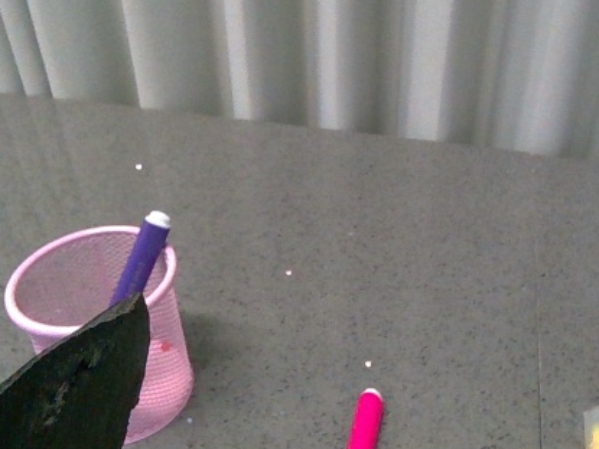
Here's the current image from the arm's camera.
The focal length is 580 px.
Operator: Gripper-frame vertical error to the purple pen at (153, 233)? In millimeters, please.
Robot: 99 down
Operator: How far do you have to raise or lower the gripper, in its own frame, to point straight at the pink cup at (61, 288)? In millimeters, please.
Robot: 147 down
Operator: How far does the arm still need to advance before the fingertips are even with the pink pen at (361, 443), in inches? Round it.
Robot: 5
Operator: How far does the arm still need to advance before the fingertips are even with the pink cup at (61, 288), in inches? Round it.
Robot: 7
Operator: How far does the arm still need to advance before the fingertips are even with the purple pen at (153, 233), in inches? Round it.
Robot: 7
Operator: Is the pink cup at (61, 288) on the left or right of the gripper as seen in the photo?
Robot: left
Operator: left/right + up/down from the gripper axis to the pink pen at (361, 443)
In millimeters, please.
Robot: 7 right, 210 down
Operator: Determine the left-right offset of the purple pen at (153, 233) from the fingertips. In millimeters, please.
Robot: 105 left
